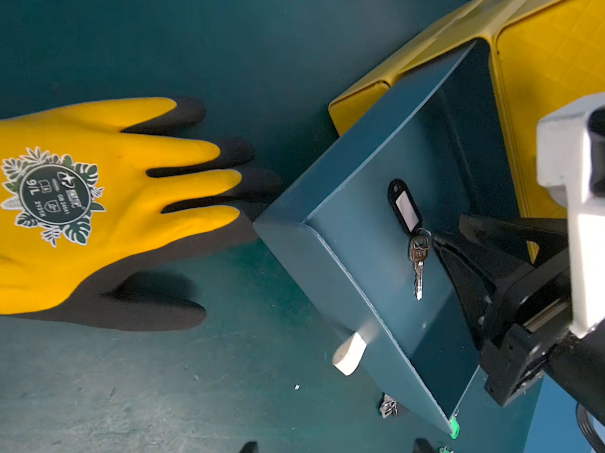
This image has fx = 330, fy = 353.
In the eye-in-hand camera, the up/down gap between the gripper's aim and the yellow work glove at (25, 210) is 3.6 cm up.
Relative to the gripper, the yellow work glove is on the left.
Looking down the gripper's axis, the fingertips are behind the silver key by 16.9 cm.
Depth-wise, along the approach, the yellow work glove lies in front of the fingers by 8.3 cm.
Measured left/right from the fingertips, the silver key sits 6.5 cm right.
